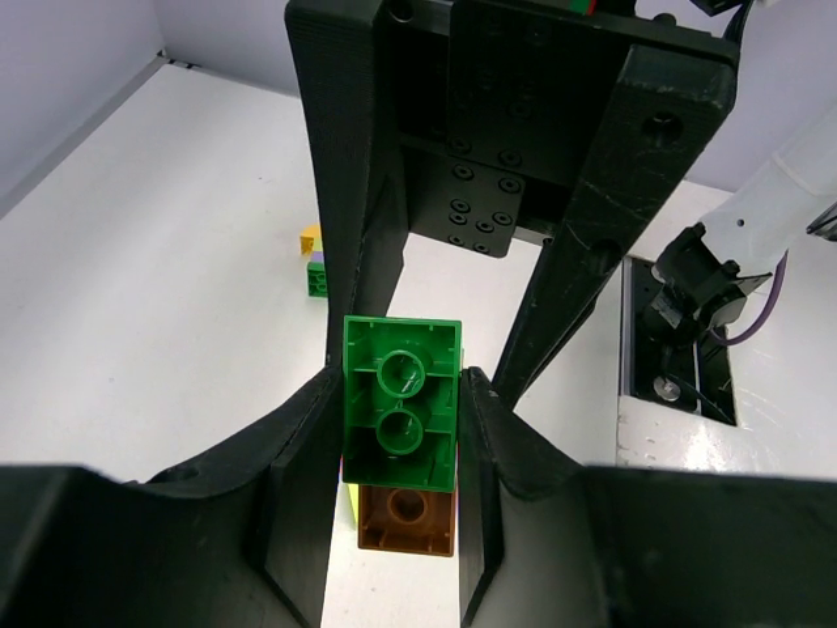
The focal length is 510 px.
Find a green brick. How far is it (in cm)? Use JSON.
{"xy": [402, 363], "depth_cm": 13.9}
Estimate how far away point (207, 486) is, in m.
0.066
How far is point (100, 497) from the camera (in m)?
0.040
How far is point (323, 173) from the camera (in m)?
0.134
